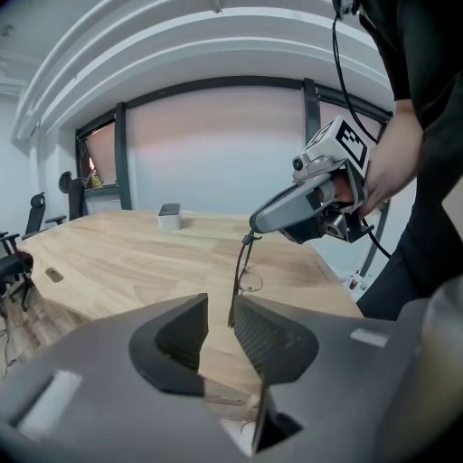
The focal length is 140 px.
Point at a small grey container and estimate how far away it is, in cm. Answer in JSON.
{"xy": [170, 215], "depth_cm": 57.5}
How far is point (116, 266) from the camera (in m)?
0.30
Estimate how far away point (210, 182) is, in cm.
113.8
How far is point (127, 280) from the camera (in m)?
0.26
